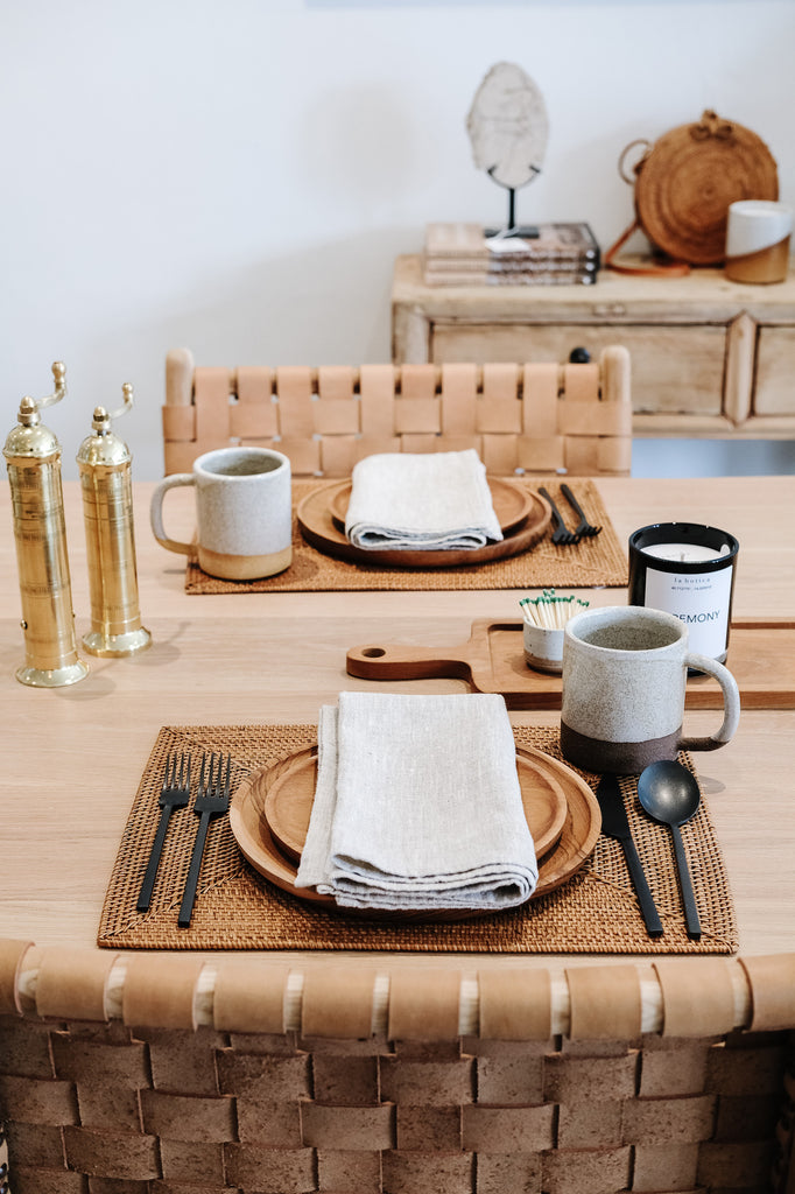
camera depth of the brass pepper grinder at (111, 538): 173 cm
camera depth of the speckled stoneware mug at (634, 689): 150 cm
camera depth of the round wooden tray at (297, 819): 145 cm
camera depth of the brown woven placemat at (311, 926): 136 cm
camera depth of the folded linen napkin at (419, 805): 143 cm
